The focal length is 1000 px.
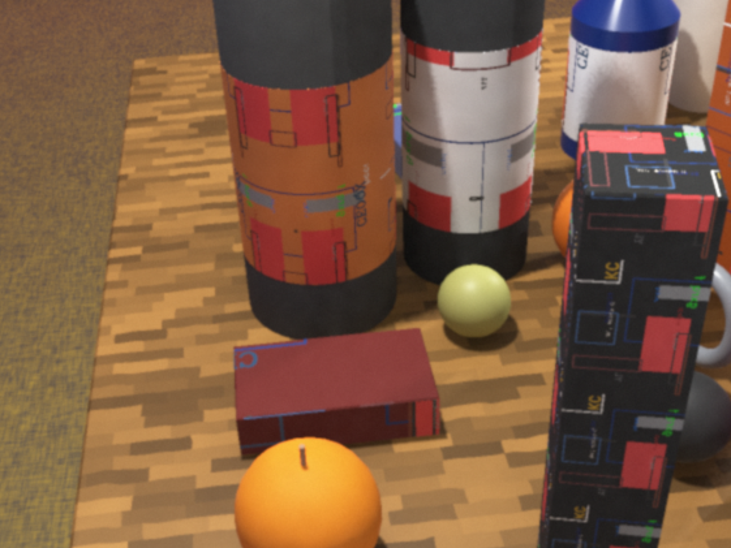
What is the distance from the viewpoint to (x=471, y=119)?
0.533m

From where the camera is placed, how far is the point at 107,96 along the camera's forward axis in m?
2.726

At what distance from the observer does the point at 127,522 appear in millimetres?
462

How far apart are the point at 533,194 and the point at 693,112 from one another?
6.84 inches

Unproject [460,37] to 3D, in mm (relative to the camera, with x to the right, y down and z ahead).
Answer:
(48, -120, 507)

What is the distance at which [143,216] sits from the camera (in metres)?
0.676

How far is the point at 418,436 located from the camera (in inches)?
19.76

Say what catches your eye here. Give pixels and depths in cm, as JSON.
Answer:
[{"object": "bottle", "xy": [620, 46], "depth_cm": 65.4}]

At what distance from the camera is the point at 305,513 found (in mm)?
398

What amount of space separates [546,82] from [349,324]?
1.164ft

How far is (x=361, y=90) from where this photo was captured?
0.484m

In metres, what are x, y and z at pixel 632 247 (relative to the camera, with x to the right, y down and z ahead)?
(0.078, -0.008, 0.298)

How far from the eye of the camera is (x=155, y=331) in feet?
1.888

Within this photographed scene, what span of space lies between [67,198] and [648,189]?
7.064ft
